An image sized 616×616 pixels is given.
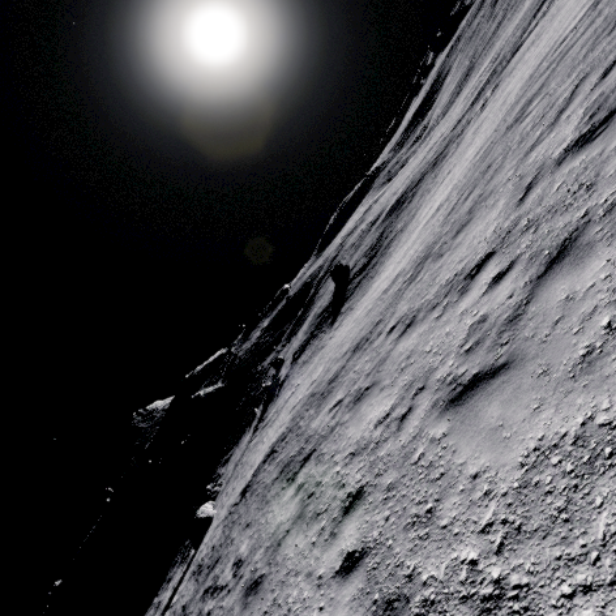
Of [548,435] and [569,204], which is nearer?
[548,435]

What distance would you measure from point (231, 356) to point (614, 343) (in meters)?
63.8

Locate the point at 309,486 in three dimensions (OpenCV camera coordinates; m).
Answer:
(0.01, 3.46, 8.15)

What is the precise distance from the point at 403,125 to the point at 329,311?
60.3 meters

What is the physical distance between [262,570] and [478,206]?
856 cm

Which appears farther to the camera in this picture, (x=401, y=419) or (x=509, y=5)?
(x=509, y=5)

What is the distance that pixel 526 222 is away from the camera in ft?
20.7

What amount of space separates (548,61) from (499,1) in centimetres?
4380

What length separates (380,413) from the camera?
7005 mm

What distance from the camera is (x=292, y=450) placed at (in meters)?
11.9

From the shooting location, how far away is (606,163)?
515cm

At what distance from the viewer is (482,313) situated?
5724 mm

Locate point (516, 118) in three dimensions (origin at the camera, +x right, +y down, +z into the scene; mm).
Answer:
(5417, -4996, 11509)

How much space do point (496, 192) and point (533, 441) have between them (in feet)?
22.0

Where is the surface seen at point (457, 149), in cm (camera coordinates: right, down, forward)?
(735, -790, 2153)

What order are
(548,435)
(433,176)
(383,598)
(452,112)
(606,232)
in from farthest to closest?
(452,112) > (433,176) > (606,232) > (383,598) > (548,435)

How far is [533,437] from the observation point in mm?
3421

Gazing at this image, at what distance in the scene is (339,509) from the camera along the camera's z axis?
6.07m

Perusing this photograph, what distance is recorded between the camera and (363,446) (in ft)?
22.2

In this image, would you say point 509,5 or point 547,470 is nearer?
point 547,470

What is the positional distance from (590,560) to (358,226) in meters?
41.5

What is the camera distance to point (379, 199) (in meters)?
45.1

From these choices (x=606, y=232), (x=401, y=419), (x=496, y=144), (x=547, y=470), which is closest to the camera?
(x=547, y=470)
